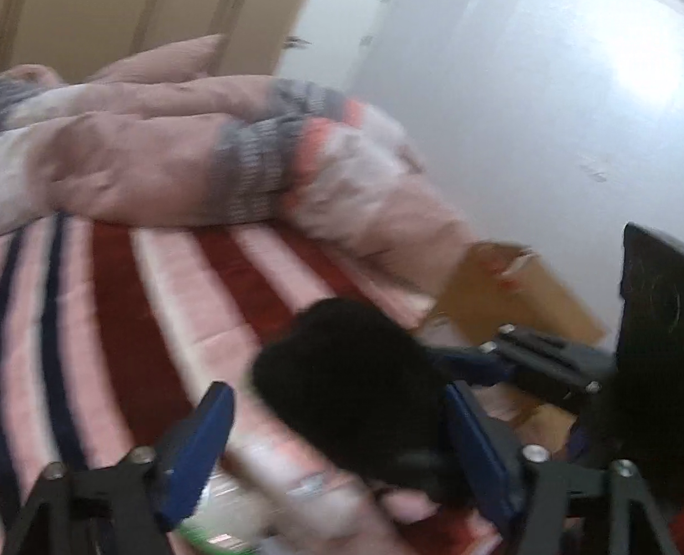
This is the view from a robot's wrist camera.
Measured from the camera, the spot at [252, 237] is 48.7 centimetres away.
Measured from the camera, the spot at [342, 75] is 262.0 centimetres away.
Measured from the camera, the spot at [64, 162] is 37.1 centimetres away.
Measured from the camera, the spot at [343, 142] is 49.3 centimetres away.
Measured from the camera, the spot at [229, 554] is 16.1 centimetres away.
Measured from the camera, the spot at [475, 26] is 187.3 centimetres away.
